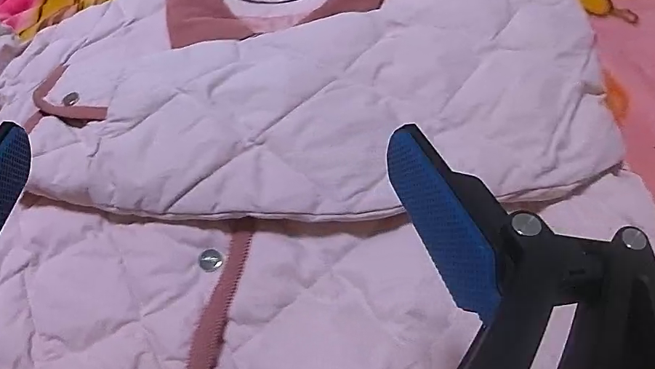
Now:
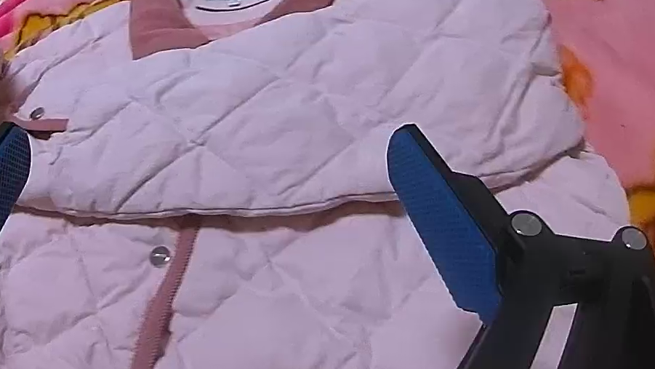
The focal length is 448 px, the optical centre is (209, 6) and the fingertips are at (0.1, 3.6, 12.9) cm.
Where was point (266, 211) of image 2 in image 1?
[330, 217]
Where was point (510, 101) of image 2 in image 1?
[564, 117]
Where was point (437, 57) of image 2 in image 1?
[496, 68]
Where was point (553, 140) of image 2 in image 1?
[601, 157]
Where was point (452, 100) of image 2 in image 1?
[513, 112]
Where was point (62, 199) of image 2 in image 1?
[102, 194]
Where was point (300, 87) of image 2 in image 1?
[361, 89]
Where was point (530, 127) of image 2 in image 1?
[581, 143]
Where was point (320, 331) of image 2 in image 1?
[385, 340]
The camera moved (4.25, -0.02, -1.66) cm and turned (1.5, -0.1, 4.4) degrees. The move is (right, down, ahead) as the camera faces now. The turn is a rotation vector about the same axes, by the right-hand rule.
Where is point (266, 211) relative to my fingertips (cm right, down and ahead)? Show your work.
Match in image 1: (330, 217)
Lens distortion: too large to triangulate
Depth by eye ≈ 22.6 cm
Right of the camera ≈ 3.1 cm
Down from the camera ≈ 11.3 cm
Offset = (right, down, depth) - fingertips = (3.1, 11.3, 22.6) - (0.1, 3.6, 12.9) = (3.0, 7.7, 9.7) cm
Between the fingers? no
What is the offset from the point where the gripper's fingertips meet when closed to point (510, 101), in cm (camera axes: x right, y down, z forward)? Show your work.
Match in image 1: (564, 117)
Lens distortion: too large to triangulate
Depth by eye ≈ 21.5 cm
Right of the camera ≈ 17.7 cm
Down from the camera ≈ 5.6 cm
Offset = (right, down, depth) - fingertips = (17.7, 5.6, 21.5) - (0.1, 3.6, 12.9) = (17.6, 2.0, 8.6) cm
Between the fingers? no
